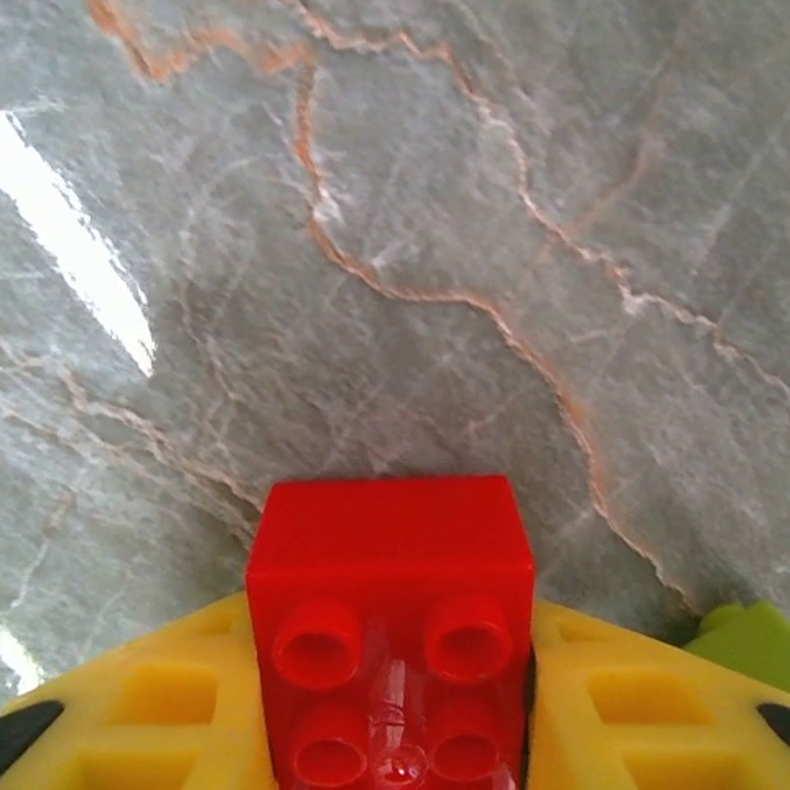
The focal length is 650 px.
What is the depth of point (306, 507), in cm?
7.9
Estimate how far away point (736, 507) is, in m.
0.10
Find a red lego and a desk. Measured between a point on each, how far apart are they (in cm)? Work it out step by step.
Red lego: at (387, 542), depth: about 7.2 cm
Desk: at (565, 247), depth: about 7.8 cm
Offset in the image plane: about 4.0 cm
Depth offset = 7.8 - 7.2 = 0.6 cm
Distance = sqrt(offset in the image plane^2 + depth offset^2) = sqrt(4.0^2 + 0.6^2) = 4.0 cm
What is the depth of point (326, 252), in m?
0.08
